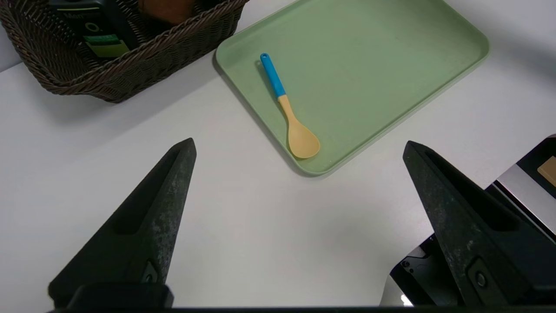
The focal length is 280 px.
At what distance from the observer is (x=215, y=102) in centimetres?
42.5

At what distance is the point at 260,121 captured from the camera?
41.3cm

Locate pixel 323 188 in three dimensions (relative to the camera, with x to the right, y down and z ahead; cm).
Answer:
(6.2, 4.1, 37.9)

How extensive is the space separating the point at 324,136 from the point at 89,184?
1.096ft

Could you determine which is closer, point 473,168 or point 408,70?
point 473,168

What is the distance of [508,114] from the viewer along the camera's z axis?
41.4 cm

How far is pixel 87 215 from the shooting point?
1.214 feet

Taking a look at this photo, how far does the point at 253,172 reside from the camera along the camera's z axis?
388 millimetres

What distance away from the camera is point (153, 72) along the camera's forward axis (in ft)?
1.327

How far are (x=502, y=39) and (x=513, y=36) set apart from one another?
0.066ft

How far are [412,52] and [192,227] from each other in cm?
42.8

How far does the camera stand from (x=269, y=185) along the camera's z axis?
0.381 m

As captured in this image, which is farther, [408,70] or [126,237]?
[408,70]

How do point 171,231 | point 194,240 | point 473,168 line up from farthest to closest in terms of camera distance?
1. point 473,168
2. point 194,240
3. point 171,231

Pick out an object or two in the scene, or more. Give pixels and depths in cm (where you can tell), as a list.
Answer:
- green tray [369, 65]: 44.1 cm
- blue handle [273, 76]: 41.5 cm
- brown cloth [167, 6]
- dark pump bottle [100, 26]: 36.6 cm

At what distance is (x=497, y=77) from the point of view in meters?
0.435

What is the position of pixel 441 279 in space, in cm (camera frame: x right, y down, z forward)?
(22.0, 16.2, 37.1)

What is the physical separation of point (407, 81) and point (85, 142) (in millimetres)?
491
